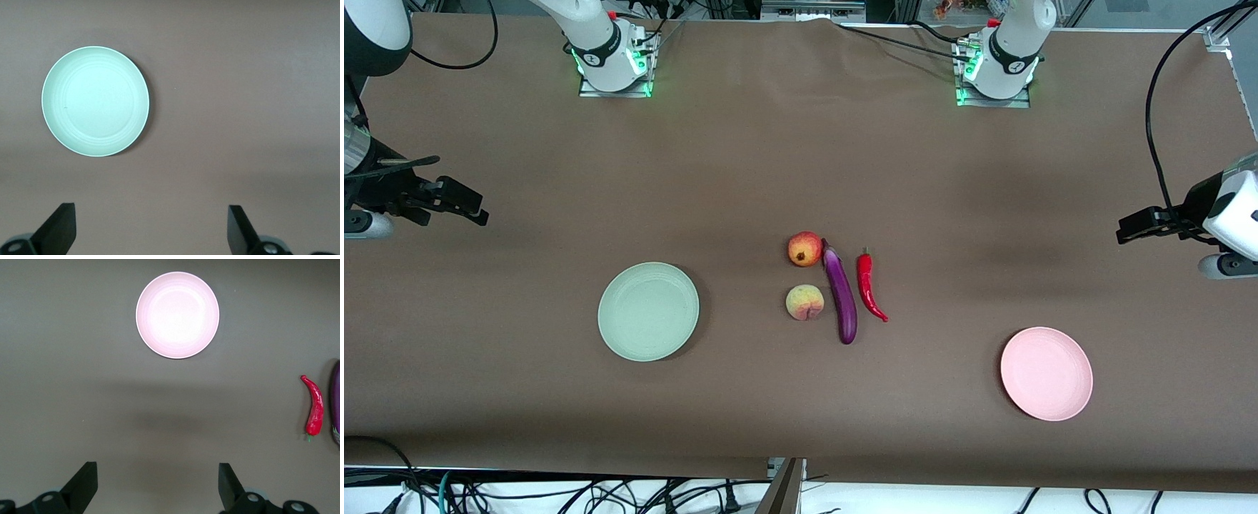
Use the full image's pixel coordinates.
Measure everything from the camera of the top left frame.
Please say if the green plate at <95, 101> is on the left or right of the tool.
left
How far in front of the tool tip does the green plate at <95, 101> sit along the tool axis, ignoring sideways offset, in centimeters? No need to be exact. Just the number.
39
